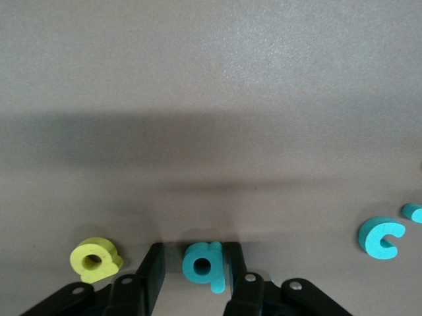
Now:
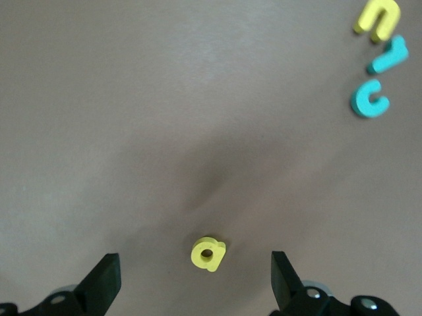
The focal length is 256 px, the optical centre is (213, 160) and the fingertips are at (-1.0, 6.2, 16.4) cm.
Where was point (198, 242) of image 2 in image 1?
[94, 241]
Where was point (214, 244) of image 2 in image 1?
[110, 256]
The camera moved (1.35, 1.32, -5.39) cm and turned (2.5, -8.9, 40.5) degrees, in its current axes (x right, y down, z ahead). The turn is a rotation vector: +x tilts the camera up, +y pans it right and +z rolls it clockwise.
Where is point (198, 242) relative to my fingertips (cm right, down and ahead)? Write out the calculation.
In image 1: (94, 241)
Lens distortion: small
Corrected for the turn = (94, 241) rotated by (-2.5, 8.9, -40.5) degrees = (216, 293)
Disparity in y = 293 - 242 = 51 px
Pixels from centre = 293 - 160 = 133 px
Depth = (focal length * move down - pixels from centre * move ahead) / disparity = (256 * 1.32 - 133 * (-5.39)) / 51 = (337.92 - (-716.87)) / 51 = 1054.79 / 51 = 20.7 cm
Right of the camera = (x - centre x) * depth / focal length = (198 - 213) * 20.7 / 256 = -1.2 cm
Down from the camera = (y - centre y) * depth / focal length = (242 - 160) * 20.7 / 256 = 6.6 cm
Offset = (right, down, depth) - fingertips = (-1.2, 6.6, 20.7) - (-1.0, 6.2, 16.4) = (-0.2, 0.4, 4.3) cm
Would closing now pinch that exact spot? no
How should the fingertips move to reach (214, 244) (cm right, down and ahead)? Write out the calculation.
In image 1: (110, 256)
Lens distortion: small
Corrected for the turn = (110, 256) rotated by (-2.5, 8.9, -40.5) degrees = (238, 296)
Disparity in y = 296 - 244 = 52 px
Pixels from centre = 296 - 160 = 136 px
Depth = (focal length * move down - pixels from centre * move ahead) / disparity = (256 * 1.32 - 136 * (-5.39)) / 52 = (337.92 - (-733.04)) / 52 = 1070.96 / 52 = 20.6 cm
Right of the camera = (x - centre x) * depth / focal length = (214 - 213) * 20.6 / 256 = 0.1 cm
Down from the camera = (y - centre y) * depth / focal length = (244 - 160) * 20.6 / 256 = 6.8 cm
Offset = (right, down, depth) - fingertips = (0.1, 6.8, 20.6) - (-1.0, 6.2, 16.4) = (1.1, 0.6, 4.2) cm
Would closing now pinch that exact spot? no
